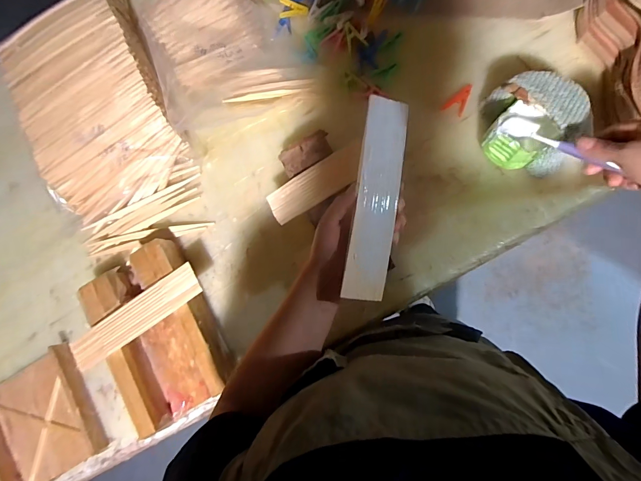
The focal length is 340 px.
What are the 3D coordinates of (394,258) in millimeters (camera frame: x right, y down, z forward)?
(120, 29, 555)

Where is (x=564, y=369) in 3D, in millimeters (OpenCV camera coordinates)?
(830, 438, 1167)

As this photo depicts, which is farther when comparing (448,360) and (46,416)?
(46,416)

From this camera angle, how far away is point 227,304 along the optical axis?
0.605 meters

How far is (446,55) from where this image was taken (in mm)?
582

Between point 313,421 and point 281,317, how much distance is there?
0.173 metres

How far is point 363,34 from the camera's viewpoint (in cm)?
59.3

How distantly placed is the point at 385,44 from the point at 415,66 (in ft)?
0.217

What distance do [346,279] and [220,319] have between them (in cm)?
30.8

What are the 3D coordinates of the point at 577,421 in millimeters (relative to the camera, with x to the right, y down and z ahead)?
(170, 120, 227)

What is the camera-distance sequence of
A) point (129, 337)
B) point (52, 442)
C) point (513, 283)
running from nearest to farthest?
point (129, 337)
point (52, 442)
point (513, 283)

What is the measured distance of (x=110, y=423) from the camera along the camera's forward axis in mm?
610

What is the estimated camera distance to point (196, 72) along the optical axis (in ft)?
2.012

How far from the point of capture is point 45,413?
0.637m

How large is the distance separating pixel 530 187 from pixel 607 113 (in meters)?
0.159

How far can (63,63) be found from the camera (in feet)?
2.040

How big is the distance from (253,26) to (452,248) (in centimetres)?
52.4

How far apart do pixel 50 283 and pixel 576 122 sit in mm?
919

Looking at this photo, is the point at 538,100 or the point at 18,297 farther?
the point at 18,297

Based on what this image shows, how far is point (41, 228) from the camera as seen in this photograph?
0.685m

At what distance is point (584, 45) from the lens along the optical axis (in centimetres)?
54.0

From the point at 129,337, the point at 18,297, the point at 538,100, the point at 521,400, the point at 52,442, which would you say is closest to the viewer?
the point at 521,400

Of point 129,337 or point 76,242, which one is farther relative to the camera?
point 76,242
